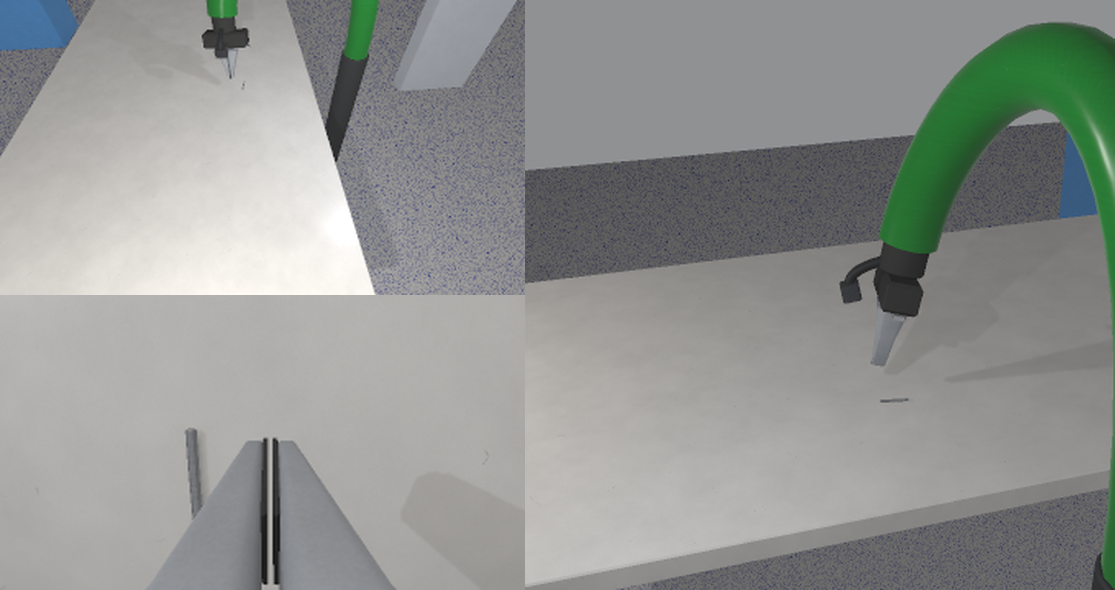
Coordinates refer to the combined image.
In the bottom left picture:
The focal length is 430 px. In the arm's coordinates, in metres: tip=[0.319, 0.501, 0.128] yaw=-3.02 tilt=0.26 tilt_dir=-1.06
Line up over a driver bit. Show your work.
Driver bit: at (194, 471)
Spot straight below the gripper: (283, 430)
Offset right in the picture: about -0.030 m
Offset up in the picture: about -0.013 m
Picture right, in the arm's axes = (cos(yaw), sin(yaw)) = (cos(-3.02), sin(-3.02)) = (-0.993, -0.121)
Picture up, in the arm's axes = (-sin(yaw), cos(yaw)) = (0.121, -0.993)
Move = offset right * picture right + offset up * picture up = -0.030 * (-0.993, -0.121) + (-0.013) * (0.121, -0.993) = (0.028, 0.017) m
New position = tip + move = (0.319, 0.501) + (0.028, 0.017) = (0.347, 0.518) m
Length of the move = sqrt(0.028^2 + 0.017^2) = 0.033 m
Lined up before moving (within 0.02 m)? 0.033 >= 0.02, so no
